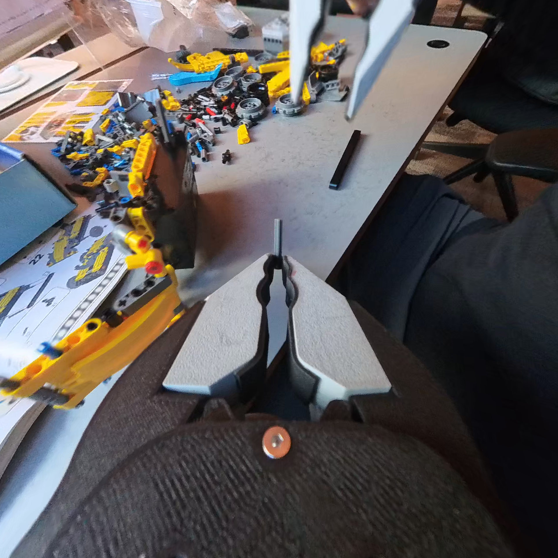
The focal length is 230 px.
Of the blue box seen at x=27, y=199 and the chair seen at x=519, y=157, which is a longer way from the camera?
The chair, it's more distant.
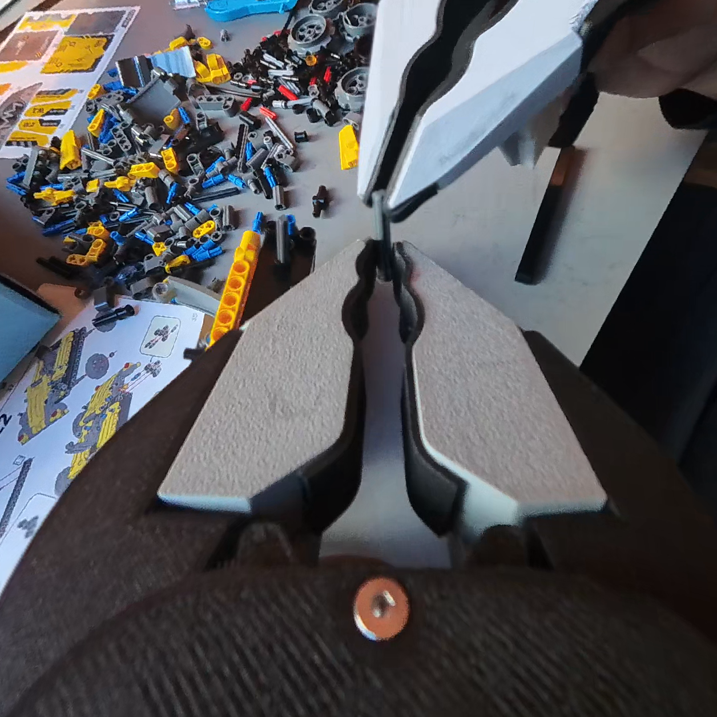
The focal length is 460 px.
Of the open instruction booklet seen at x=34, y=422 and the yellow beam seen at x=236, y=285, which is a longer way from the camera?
The open instruction booklet, it's more distant.
